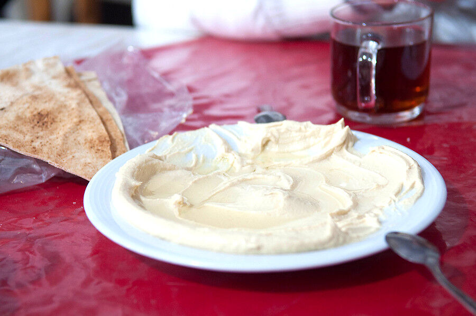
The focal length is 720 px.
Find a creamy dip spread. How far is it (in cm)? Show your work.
Location: (263, 187)
Endpoints: (112, 192), (421, 183)
Size in pixels = √((421 - 112)² + (192 - 183)²) = 309 px
Actual size ≈ 19.4 cm
Distance from the camera = focal length × actual size / size in pixels = 720 × 19.4 / 309 = 45.2 cm
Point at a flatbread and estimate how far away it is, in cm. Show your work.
Location: (102, 112)
Endpoints: (71, 66), (124, 151)
Size in pixels = √((124 - 71)² + (151 - 66)²) = 100 px
Actual size ≈ 7.7 cm
Distance from the camera = focal length × actual size / size in pixels = 720 × 7.7 / 100 = 55.4 cm
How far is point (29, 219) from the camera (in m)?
0.474
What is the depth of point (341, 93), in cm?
58.8
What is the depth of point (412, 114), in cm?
58.6
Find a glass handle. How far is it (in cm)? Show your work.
Location: (366, 74)
Endpoints: (365, 109), (368, 40)
Size in pixels = √((368 - 365)² + (109 - 40)²) = 69 px
Actual size ≈ 5.2 cm
Distance from the camera = focal length × actual size / size in pixels = 720 × 5.2 / 69 = 54.3 cm
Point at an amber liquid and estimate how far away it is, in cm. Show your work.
Location: (388, 76)
Endpoints: (331, 76), (429, 76)
Size in pixels = 429 - 331 = 98 px
Actual size ≈ 7.7 cm
Distance from the camera = focal length × actual size / size in pixels = 720 × 7.7 / 98 = 56.6 cm
